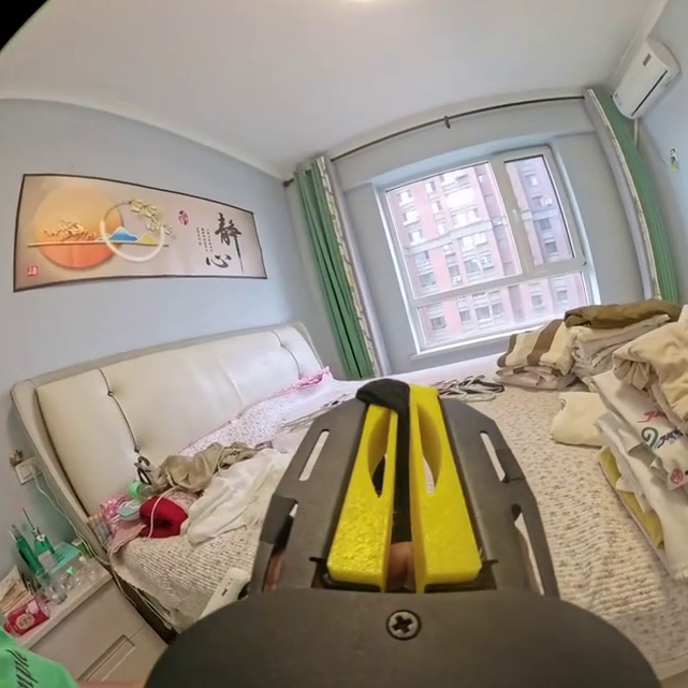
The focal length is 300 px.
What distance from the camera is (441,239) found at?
358.6 centimetres

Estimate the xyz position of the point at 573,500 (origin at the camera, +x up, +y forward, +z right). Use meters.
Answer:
(-0.337, 0.474, 0.502)

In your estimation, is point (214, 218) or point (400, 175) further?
point (400, 175)

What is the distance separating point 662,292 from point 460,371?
2.682 metres

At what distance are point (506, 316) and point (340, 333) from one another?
2.061m

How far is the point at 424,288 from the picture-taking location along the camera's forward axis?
373.7 cm

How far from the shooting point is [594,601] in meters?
0.246

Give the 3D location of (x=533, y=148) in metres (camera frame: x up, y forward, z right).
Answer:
(2.601, 2.928, 2.205)

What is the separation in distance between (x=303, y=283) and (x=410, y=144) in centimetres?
217.1

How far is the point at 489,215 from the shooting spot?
3.308 metres

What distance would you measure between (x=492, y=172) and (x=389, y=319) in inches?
91.20

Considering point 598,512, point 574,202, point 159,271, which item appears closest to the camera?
point 598,512

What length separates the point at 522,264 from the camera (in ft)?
10.532

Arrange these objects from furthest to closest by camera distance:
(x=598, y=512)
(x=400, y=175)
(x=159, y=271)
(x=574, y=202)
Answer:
1. (x=400, y=175)
2. (x=574, y=202)
3. (x=159, y=271)
4. (x=598, y=512)

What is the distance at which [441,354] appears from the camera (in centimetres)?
350.7

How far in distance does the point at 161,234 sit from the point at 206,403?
1413 millimetres

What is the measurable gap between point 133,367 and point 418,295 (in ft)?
10.399

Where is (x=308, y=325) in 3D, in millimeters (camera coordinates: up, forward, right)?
(223, 3658, -427)

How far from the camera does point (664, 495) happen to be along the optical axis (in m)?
0.253

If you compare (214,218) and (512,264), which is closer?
(214,218)

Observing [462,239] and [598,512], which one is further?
[462,239]

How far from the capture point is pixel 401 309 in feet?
12.095

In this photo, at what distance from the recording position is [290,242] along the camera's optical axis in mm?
3774
